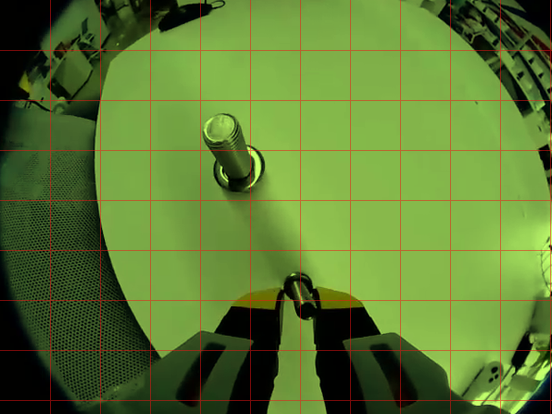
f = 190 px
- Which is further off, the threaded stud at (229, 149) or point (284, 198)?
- Point (284, 198).
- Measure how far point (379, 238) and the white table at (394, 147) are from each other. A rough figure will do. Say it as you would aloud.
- Nine centimetres.
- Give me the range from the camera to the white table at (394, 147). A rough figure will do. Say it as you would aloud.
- Fifteen centimetres.
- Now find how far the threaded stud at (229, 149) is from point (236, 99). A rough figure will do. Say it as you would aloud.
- Eleven centimetres.
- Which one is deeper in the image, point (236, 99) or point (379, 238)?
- Point (236, 99).
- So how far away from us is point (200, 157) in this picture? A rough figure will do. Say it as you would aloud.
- Fifteen centimetres.
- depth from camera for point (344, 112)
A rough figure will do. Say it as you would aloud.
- Sixteen centimetres.
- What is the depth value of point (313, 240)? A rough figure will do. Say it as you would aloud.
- Fourteen centimetres.
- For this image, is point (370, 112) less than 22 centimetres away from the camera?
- Yes.
